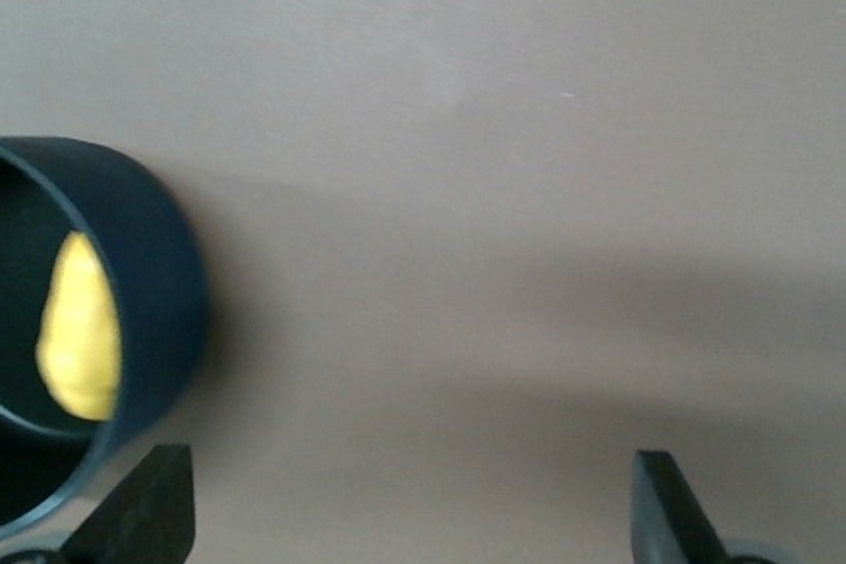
The Euclidean distance from the gripper fingertips to the pot at (155, 288) is 20 centimetres.
